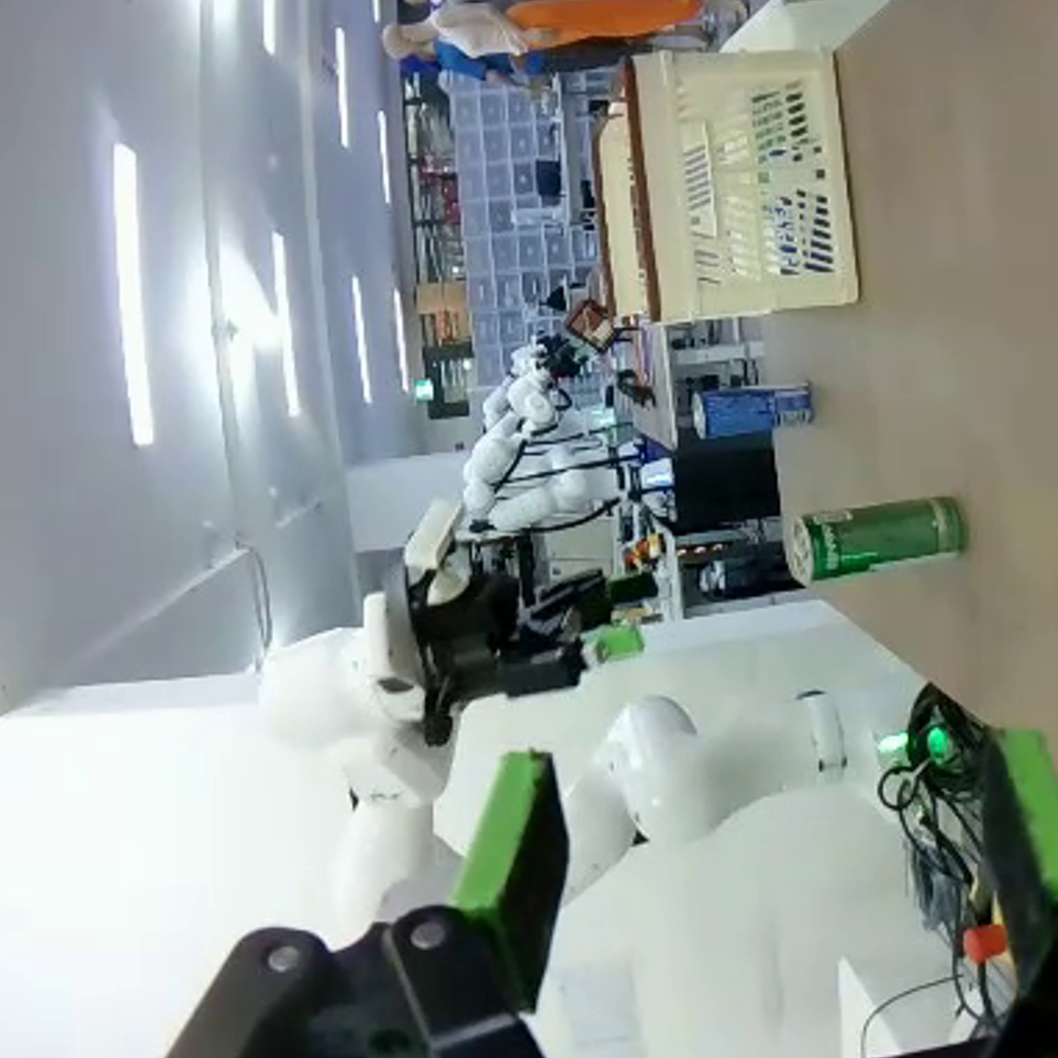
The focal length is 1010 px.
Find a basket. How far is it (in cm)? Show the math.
Position in the image: (742, 190)
Endpoints: (730, 54), (758, 313)
Apparent size = sqrt((758 - 730)^2 + (313 - 54)^2) = 261 px
True size: about 23.3 cm
Distance from the camera = focal length * true size / apparent size = 1010 * 23.3 / 261 = 90.2 cm
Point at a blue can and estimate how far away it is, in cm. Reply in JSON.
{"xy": [753, 412], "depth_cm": 105.4}
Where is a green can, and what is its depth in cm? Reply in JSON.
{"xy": [878, 540], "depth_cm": 70.5}
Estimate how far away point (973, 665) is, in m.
0.755
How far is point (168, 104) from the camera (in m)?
3.009
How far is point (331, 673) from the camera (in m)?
0.721
